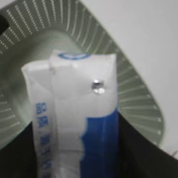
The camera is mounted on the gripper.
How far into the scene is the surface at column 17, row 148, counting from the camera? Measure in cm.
7.7 centimeters
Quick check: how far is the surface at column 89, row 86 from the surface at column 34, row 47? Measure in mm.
274 millimeters
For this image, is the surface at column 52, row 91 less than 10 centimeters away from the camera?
yes
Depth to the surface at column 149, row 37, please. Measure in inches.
13.6 inches
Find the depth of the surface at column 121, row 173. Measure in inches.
3.4 inches
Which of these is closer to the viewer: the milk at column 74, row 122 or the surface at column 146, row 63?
the milk at column 74, row 122
